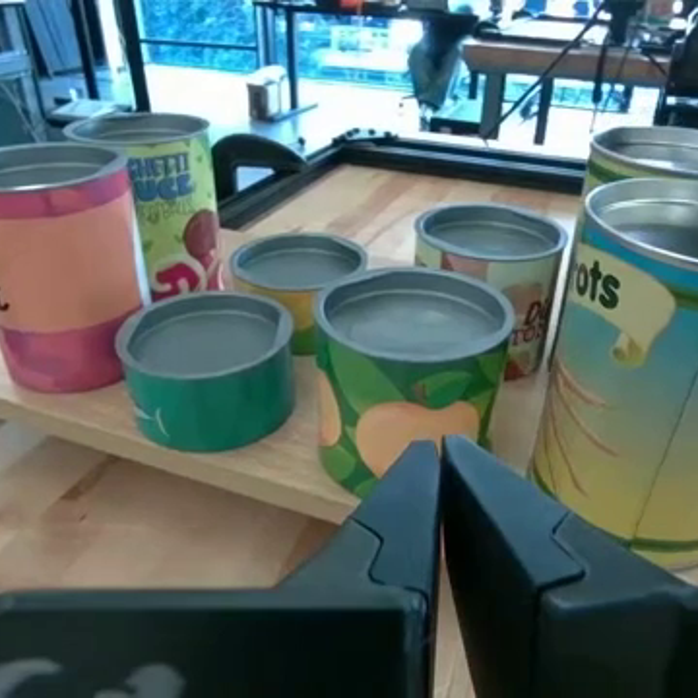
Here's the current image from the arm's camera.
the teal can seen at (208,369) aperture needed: 6 centimetres.
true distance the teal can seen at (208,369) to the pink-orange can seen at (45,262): 7 centimetres.
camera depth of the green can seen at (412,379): 18 centimetres.
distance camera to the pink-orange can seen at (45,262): 23 centimetres.
